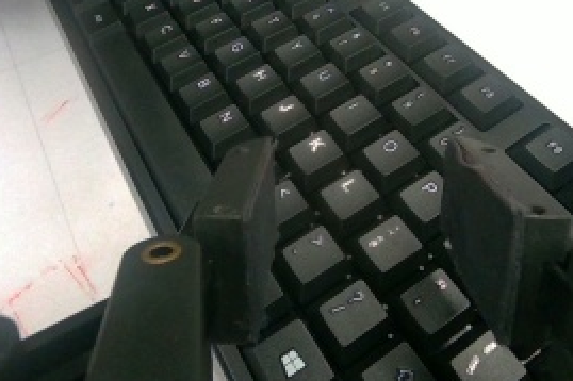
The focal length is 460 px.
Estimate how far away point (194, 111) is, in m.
0.164
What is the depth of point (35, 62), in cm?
21.2
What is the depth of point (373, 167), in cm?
14.3
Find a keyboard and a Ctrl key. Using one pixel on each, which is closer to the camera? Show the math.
Keyboard: pixel (241, 37), depth ≈ 18.1 cm
Ctrl key: pixel (290, 367), depth ≈ 11.3 cm
Comparison: 11.3 < 18.1
Closer: Ctrl key
